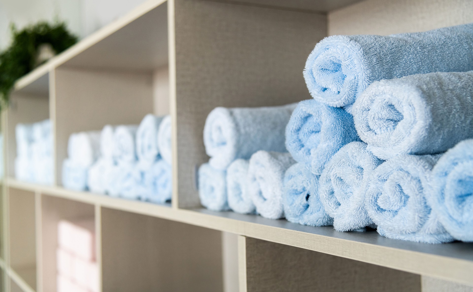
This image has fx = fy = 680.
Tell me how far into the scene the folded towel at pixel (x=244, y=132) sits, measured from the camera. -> About 127.2 centimetres from the camera.
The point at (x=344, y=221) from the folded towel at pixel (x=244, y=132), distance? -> Around 30.8 centimetres, point to point.
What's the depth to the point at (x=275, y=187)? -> It's about 116.8 centimetres away.
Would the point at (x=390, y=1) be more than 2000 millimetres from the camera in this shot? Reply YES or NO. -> NO
